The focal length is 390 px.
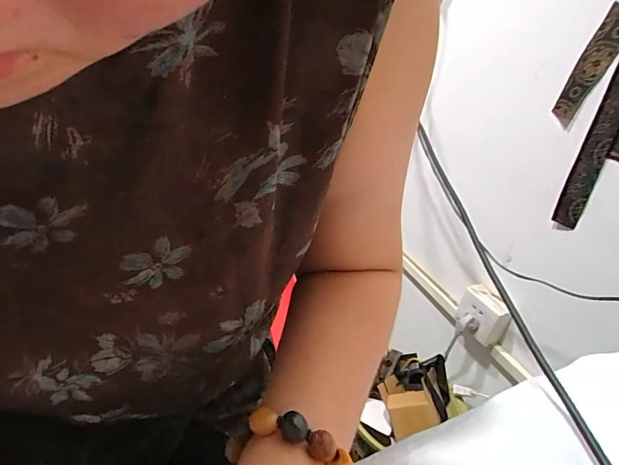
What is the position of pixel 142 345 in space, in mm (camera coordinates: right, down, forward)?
(-93, 63, 210)

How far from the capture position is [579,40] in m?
0.673

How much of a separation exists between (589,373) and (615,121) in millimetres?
385

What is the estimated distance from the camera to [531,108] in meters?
0.777

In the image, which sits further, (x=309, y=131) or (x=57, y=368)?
(x=57, y=368)

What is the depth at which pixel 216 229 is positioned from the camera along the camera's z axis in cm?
18.9

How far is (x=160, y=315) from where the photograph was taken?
0.673 feet

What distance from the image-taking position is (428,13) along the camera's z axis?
22.0 centimetres

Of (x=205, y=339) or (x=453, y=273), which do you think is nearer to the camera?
(x=205, y=339)

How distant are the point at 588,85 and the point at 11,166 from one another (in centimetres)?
80.1

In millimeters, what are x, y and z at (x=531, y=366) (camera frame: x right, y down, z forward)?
(395, 239, 746)

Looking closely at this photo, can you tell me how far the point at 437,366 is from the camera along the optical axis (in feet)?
3.070

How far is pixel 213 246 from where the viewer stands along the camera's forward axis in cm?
19.2

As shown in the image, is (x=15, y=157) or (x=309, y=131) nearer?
(x=15, y=157)

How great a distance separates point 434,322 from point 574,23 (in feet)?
2.168

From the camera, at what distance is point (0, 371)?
0.671ft

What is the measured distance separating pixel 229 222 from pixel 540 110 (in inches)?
30.27

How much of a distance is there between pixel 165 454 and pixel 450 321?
2.373ft

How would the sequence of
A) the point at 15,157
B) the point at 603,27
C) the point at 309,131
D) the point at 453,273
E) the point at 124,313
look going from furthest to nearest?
the point at 453,273 > the point at 603,27 > the point at 124,313 > the point at 309,131 > the point at 15,157

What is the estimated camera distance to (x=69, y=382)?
218mm

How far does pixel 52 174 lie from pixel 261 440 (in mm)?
157

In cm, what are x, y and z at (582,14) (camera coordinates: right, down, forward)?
(45.0, -36.4, 66.2)

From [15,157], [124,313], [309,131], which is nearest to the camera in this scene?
[15,157]
